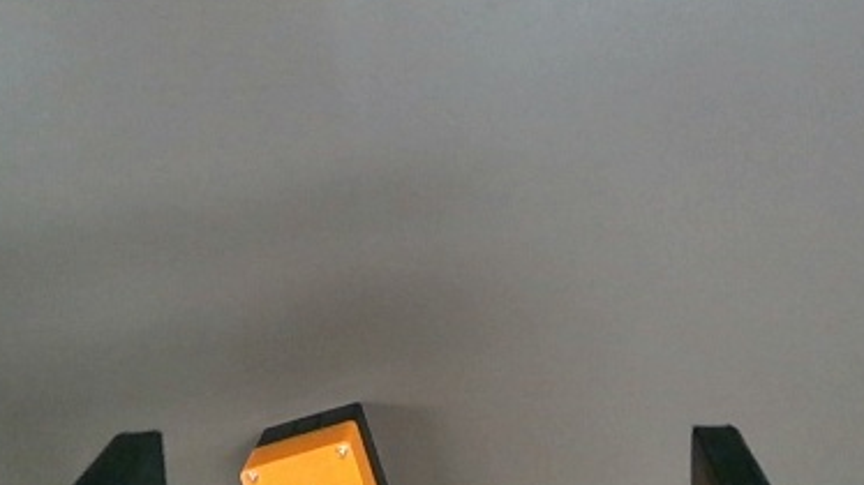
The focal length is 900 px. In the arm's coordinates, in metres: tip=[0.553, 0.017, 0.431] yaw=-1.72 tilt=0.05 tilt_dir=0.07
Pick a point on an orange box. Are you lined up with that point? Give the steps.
Orange box: at (315, 483)
Where the gripper would land: (473, 160)
Gap right in the image ≈ -0.100 m
Gap up in the image ≈ -0.194 m
Image right, in the arm's axes = (cos(yaw), sin(yaw)) = (cos(-1.72), sin(-1.72)) = (-0.149, -0.989)
Image up, in the arm's axes = (-sin(yaw), cos(yaw)) = (0.989, -0.149)
Move = gap right * image right + gap up * image up = -0.100 * (-0.149, -0.989) + (-0.194) * (0.989, -0.149) = (-0.177, 0.128) m
Goal = tip + move = (0.553, 0.017) + (-0.177, 0.128) = (0.376, 0.145) m
Length of the move = sqrt((-0.177)^2 + 0.128^2) = 0.218 m
Lined up (within 0.02 m)? 0.218 >= 0.02, so no
